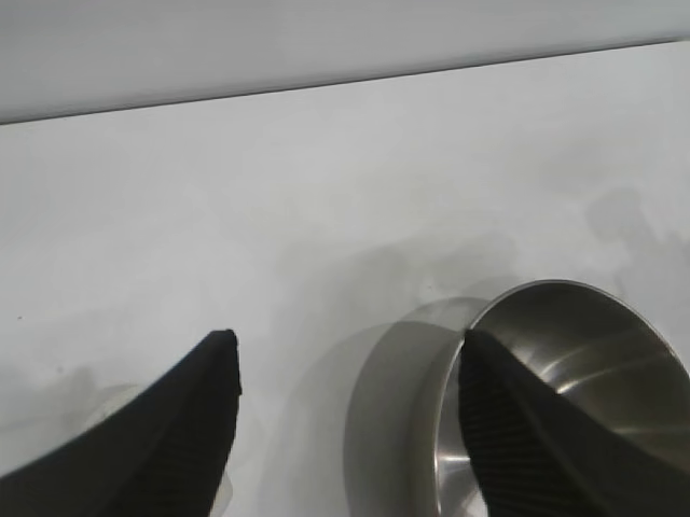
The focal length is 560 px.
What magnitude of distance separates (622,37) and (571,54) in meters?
0.083

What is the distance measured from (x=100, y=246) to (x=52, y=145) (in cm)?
7.0

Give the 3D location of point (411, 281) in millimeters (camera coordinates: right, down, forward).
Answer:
(45, 29, 422)

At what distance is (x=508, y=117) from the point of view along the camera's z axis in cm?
52.5

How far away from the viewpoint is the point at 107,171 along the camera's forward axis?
0.351 m

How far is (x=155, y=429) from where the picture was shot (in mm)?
81

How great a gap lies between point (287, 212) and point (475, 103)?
0.742 ft

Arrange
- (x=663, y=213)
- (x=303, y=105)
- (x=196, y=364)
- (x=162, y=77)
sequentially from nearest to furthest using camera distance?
(x=196, y=364), (x=162, y=77), (x=303, y=105), (x=663, y=213)

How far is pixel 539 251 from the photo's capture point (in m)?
0.483

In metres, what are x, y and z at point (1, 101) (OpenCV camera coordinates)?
(-0.206, -0.083, 0.329)

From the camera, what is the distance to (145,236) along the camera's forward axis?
34.8 cm

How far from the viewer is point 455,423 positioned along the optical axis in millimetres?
383

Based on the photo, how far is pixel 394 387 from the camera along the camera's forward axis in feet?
1.268

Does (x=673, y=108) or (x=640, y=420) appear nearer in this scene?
(x=640, y=420)

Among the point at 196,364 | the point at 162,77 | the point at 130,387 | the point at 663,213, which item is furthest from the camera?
the point at 663,213

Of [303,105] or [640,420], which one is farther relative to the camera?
[303,105]

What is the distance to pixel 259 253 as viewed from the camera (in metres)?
0.377

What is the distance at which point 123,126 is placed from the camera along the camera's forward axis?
14.37 inches

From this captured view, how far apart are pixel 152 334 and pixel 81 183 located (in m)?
0.103

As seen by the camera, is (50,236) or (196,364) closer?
(196,364)

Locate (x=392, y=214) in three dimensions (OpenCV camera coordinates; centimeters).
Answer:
(3.2, -2.3, 43.4)

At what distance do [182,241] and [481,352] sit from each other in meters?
0.283

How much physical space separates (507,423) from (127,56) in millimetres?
329
